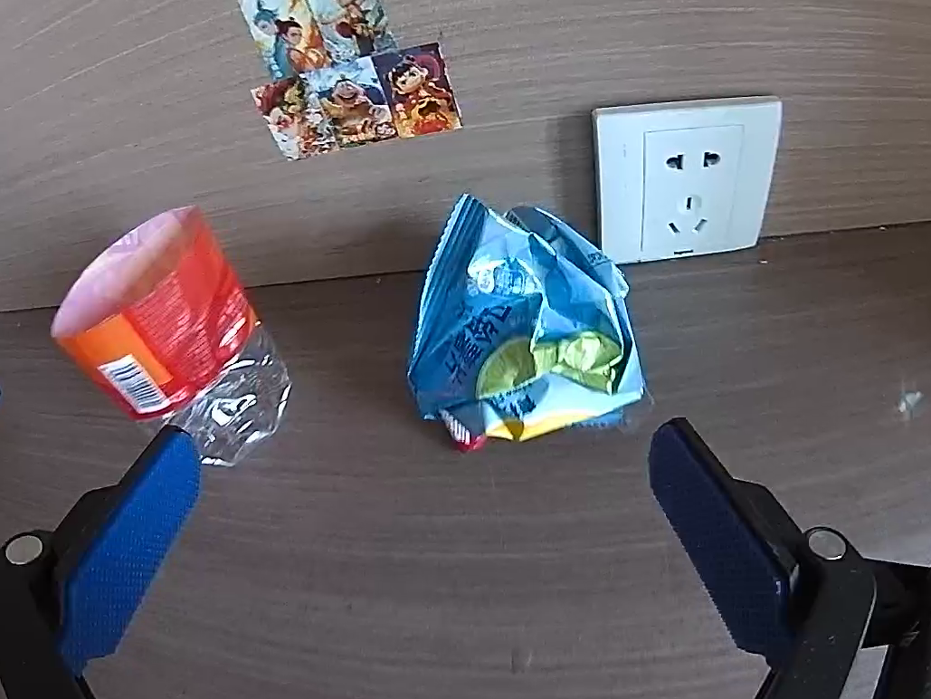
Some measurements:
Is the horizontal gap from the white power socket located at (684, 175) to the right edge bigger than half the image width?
No

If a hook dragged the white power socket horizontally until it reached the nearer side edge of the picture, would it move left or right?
Right

